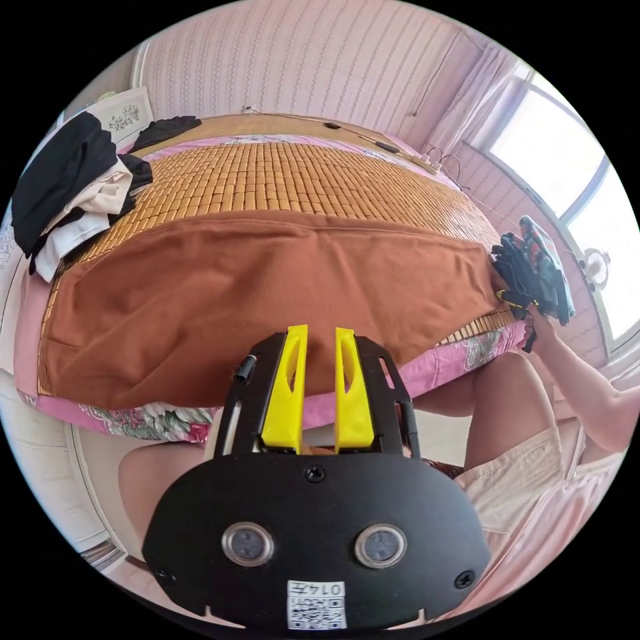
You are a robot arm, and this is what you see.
**Question:** Does the bamboo mat at column 286, row 176 lie beyond 9.8 in of the camera? (yes/no)
**Answer:** Yes

**Question:** How far apart are the bamboo mat at column 286, row 176 and the spot at pixel column 448, row 408 in real space, point to point? (Unit: inches) A rough figure will do.
**Answer:** 29 in

**Question:** I'd like the distance from the camera to the spot at pixel column 338, row 232. (Unit: inches) A rough figure will do.
**Answer:** 11 in

**Question:** Camera-to-spot at pixel column 210, row 192 range? (Unit: inches) A rough figure will do.
**Answer:** 11 in

**Question:** Can you tell how far the spot at pixel column 439, row 307 is from the camera? (Unit: inches) A rough figure will do.
**Answer:** 11 in

**Question:** Could you estimate how far the spot at pixel column 363, row 198 is from the camera? (Unit: inches) A rough figure will do.
**Answer:** 15 in

